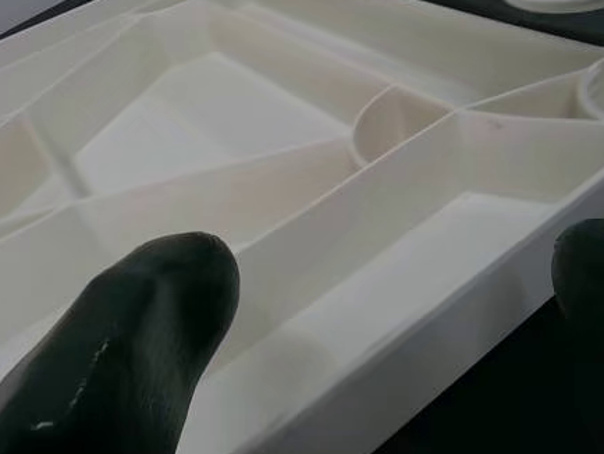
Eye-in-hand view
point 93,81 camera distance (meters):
0.296
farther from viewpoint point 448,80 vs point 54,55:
point 54,55
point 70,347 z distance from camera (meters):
0.064
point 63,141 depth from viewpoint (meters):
0.279
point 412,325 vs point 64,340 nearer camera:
point 64,340
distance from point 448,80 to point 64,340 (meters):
0.208
